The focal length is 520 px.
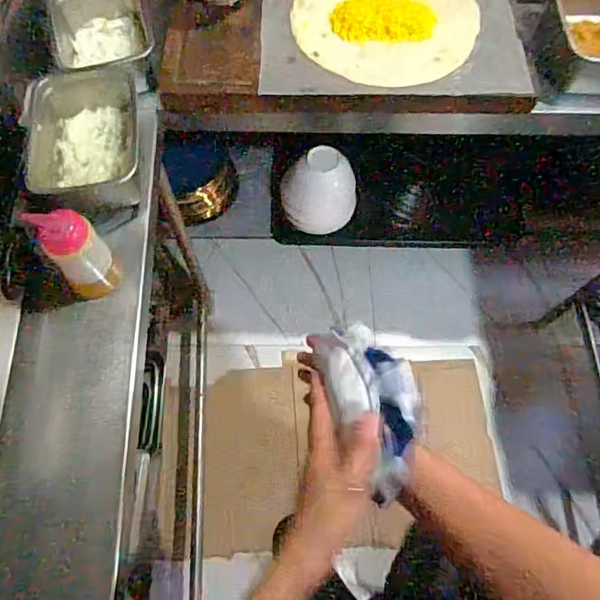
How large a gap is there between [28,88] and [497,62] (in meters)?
0.621

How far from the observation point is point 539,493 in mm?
1425

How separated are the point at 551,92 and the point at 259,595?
0.795 metres

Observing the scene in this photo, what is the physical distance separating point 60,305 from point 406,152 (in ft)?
2.855

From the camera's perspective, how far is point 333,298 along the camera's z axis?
1535 millimetres

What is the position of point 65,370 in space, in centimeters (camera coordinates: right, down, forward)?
(-28.4, 8.2, 62.1)

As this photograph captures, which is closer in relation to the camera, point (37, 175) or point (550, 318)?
point (37, 175)

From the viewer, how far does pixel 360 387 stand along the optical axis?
1.485 ft

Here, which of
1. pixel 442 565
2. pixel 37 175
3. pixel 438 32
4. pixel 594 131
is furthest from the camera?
pixel 594 131

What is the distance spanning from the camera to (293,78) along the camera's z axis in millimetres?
688

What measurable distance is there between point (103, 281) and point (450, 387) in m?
1.124

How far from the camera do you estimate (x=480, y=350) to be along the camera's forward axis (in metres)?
1.478

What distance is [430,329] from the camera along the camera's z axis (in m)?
1.517

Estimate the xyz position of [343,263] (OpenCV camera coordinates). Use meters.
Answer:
(0.126, -0.116, 1.528)

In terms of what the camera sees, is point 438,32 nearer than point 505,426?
Yes

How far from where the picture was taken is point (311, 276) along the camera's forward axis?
5.026 feet

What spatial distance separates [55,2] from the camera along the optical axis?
70.7 cm

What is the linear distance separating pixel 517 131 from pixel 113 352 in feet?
3.091

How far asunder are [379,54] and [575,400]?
104.3cm

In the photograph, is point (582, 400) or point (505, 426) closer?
point (582, 400)

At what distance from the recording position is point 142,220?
2.144 ft

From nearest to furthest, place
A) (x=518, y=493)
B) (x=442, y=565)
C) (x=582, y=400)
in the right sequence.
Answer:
1. (x=442, y=565)
2. (x=582, y=400)
3. (x=518, y=493)

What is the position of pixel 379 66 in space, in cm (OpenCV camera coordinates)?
(10.9, -32.4, 68.7)
